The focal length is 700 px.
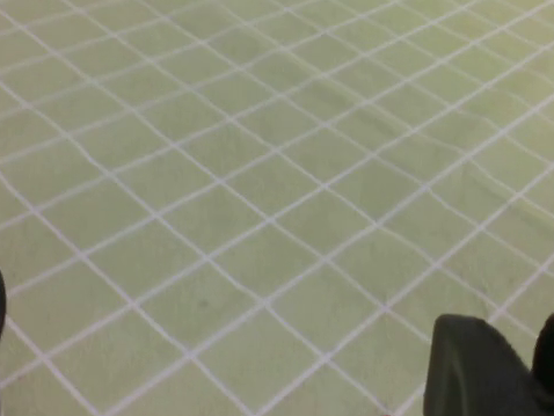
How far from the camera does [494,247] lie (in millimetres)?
398

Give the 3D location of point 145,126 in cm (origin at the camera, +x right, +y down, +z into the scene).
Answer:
(-7.9, -4.9, 41.9)

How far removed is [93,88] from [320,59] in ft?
0.544

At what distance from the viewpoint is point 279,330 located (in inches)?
12.95

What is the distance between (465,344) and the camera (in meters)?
0.103

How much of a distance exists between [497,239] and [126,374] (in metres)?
0.222

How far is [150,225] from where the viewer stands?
0.362m

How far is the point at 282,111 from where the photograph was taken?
45.6cm

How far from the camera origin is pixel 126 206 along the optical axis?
0.368 m

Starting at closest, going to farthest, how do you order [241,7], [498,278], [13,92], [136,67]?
[498,278]
[13,92]
[136,67]
[241,7]

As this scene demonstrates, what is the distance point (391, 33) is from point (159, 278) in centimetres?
31.3

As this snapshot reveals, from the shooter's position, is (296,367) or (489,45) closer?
(296,367)

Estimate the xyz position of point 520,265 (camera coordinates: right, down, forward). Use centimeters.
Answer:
(13.2, 3.2, 39.1)

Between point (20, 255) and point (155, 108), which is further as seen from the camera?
point (155, 108)

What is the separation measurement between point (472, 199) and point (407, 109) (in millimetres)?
90

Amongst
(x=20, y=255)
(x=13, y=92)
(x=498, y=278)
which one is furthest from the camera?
(x=13, y=92)

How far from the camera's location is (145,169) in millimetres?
392

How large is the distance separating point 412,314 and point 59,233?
18.0 centimetres

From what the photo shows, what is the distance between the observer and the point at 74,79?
44.0 cm

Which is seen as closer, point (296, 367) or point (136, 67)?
point (296, 367)

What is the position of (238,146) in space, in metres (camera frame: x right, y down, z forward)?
(-0.023, -0.037, 0.422)

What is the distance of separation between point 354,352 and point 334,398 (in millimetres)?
27

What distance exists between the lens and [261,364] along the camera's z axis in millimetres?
314
